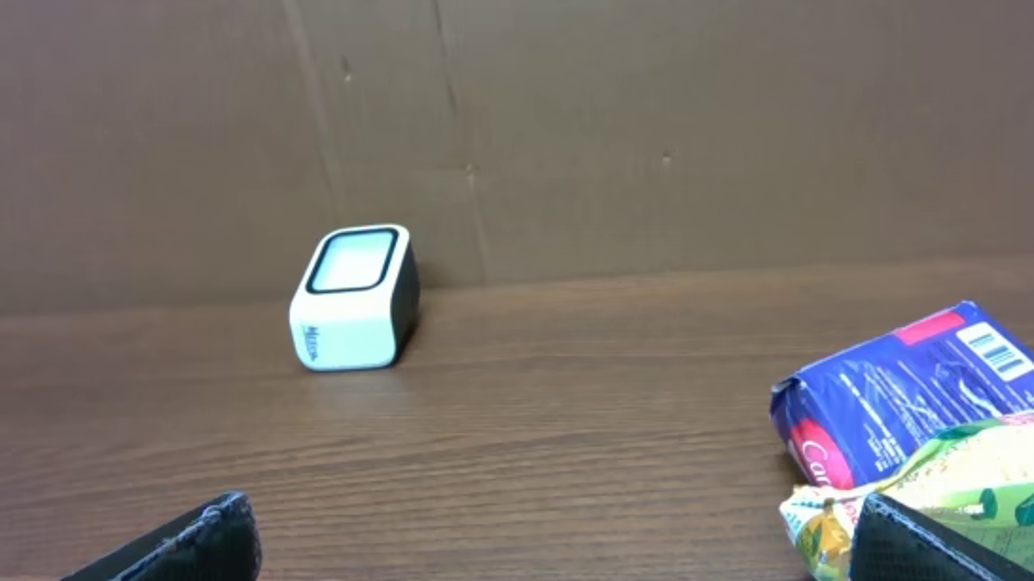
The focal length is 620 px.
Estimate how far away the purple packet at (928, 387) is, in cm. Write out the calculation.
Real size ~ 12.5 cm
Edge pixels: (787, 445), (1025, 348)
Size in pixels = sqrt((1025 - 787)**2 + (445 - 348)**2) = 257 px
Distance = focal length * real size / size in pixels = 620 * 12.5 / 257 = 30.2 cm
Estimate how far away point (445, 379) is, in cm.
48.9
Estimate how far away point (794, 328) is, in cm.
49.6
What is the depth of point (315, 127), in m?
0.618
